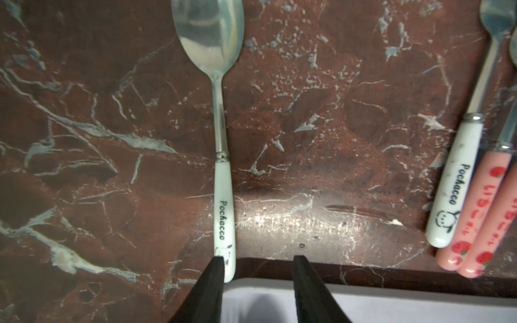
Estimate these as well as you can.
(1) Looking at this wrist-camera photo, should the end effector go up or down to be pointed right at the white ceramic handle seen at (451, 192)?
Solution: The gripper, to aim squarely at the white ceramic handle seen at (451, 192), must move in the image up.
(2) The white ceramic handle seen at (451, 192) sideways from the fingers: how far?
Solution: The side offset from the fingertips to the white ceramic handle seen at (451, 192) works out to 12.4 cm to the right.
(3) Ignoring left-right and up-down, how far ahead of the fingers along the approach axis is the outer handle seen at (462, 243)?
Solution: Depth-wise, along the approach, the outer handle seen at (462, 243) lies in front of the fingers by 2.3 cm.
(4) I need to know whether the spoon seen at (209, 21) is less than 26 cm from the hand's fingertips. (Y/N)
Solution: Y
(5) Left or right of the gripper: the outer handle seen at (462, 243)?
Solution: The outer handle seen at (462, 243) lies to the gripper's right.
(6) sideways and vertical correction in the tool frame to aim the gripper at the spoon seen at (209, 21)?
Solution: To center the spoon seen at (209, 21) on the tool axis, the gripper moves 2.6 cm to the left and 10.6 cm up.
